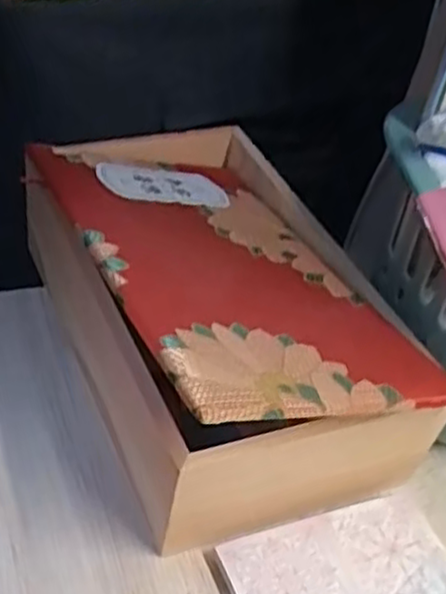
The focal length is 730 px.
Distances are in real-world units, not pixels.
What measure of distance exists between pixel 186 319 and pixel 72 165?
0.483ft

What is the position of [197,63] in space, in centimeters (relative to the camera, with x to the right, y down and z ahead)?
(-1.8, -14.3, 47.5)

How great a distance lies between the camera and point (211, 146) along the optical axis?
17.83 inches

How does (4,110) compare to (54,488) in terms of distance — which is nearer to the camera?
(54,488)

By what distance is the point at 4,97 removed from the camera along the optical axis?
1.611 ft

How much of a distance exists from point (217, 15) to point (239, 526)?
305 millimetres

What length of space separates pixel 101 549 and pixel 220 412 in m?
0.11

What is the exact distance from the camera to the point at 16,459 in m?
0.34

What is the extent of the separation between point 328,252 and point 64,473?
0.575ft

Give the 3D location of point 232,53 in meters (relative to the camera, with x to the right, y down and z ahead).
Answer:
(0.004, -0.151, 0.483)

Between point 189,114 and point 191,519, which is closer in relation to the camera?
point 191,519

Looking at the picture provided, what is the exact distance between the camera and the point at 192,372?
9.97 inches

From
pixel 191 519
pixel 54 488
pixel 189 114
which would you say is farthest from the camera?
pixel 189 114

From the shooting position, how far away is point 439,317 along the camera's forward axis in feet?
1.11

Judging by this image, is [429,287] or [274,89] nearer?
[429,287]

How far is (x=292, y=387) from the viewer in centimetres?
26.5

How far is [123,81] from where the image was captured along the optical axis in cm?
46.4

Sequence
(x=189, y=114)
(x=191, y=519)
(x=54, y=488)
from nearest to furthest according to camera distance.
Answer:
(x=191, y=519) < (x=54, y=488) < (x=189, y=114)

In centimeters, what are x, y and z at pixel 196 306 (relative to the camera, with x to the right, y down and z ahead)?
(-1.1, 0.4, 29.2)

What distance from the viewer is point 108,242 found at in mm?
318

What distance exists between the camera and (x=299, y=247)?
38.3 centimetres

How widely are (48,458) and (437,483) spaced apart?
0.19 m

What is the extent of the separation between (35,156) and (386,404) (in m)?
0.23
